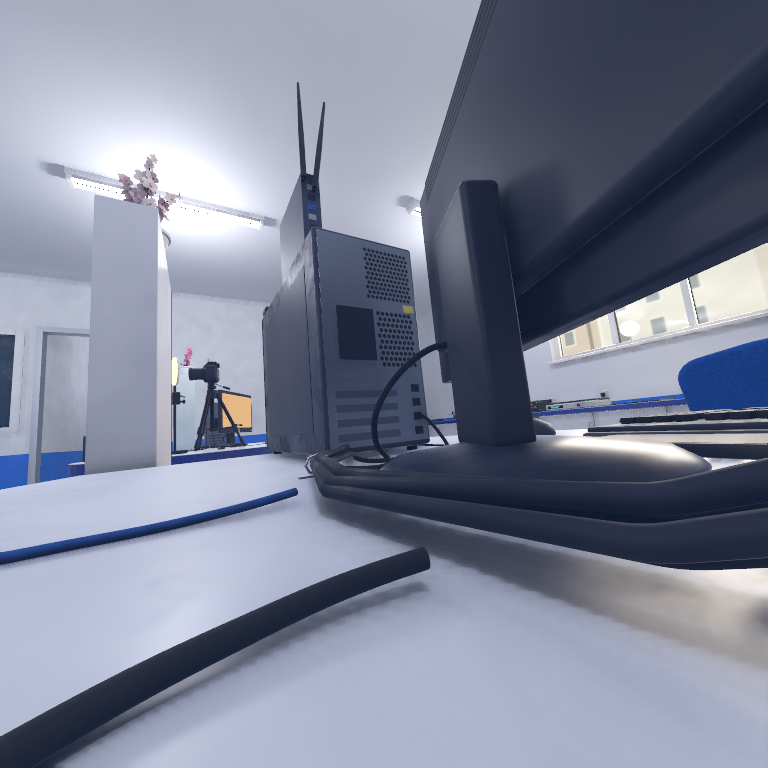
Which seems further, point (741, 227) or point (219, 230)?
point (219, 230)

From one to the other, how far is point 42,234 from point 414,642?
162.20 inches

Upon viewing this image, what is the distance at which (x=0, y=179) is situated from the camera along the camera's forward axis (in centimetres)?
212.8

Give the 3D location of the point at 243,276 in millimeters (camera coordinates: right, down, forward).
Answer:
(-1623, -1242, 3679)

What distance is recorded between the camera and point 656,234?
135 millimetres

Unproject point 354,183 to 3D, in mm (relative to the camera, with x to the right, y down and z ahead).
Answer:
(-226, -1535, 2438)

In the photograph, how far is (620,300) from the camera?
0.530ft

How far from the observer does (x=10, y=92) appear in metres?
1.630

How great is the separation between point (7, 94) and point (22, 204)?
3.406 feet

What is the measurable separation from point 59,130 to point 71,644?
2957mm

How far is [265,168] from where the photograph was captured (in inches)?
87.78

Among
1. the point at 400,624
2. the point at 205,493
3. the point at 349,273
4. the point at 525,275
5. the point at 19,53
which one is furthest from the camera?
the point at 19,53

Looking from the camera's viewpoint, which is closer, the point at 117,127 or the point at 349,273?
the point at 349,273

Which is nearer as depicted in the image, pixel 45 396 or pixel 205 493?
pixel 205 493

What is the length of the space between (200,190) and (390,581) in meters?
3.059

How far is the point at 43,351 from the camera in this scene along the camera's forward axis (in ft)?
10.646

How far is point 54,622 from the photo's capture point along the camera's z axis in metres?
0.078

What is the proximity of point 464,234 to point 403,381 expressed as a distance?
0.304m

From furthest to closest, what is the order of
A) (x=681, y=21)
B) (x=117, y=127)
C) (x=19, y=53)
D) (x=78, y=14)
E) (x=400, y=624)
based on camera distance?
(x=117, y=127) → (x=19, y=53) → (x=78, y=14) → (x=681, y=21) → (x=400, y=624)

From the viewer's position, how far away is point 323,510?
16.7 centimetres

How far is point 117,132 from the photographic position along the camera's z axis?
6.182ft

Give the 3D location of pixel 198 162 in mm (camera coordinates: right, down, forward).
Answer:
(-1243, -1484, 2134)

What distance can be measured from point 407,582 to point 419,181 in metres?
2.907
